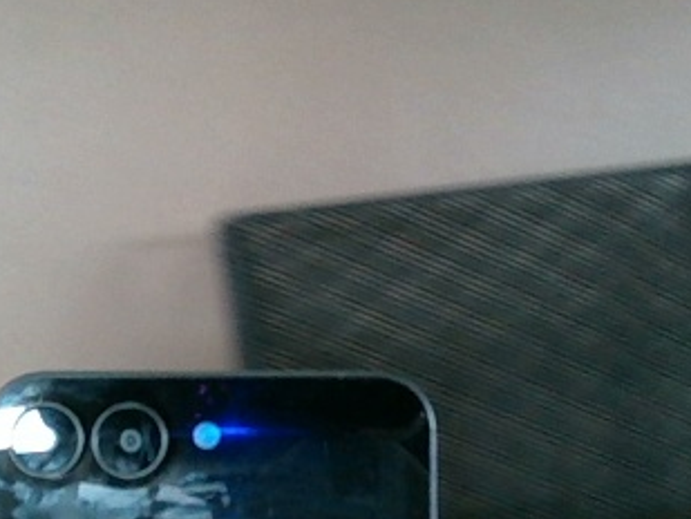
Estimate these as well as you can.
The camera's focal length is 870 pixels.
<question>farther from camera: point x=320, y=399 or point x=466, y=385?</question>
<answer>Point x=466, y=385.</answer>
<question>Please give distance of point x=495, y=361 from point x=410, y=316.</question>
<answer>4.7 centimetres.</answer>
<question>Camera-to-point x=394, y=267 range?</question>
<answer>40.0 centimetres.</answer>
